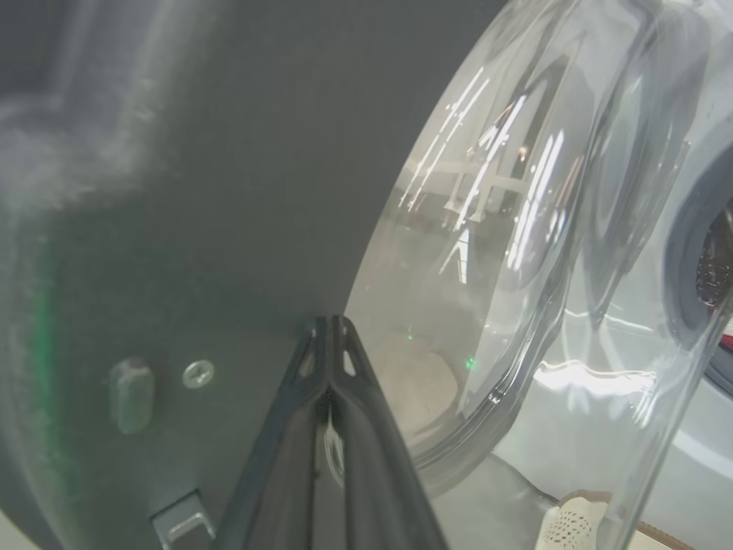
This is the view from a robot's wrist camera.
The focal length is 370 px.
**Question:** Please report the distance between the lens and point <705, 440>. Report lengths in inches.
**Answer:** 16.8 in

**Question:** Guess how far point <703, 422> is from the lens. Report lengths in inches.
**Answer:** 16.8 in

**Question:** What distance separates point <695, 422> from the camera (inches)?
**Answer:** 17.0 in

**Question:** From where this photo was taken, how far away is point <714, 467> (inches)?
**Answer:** 16.7 in

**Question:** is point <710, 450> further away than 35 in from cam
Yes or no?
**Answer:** No

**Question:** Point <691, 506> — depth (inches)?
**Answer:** 17.7 in

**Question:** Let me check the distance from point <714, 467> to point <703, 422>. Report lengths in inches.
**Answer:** 2.1 in

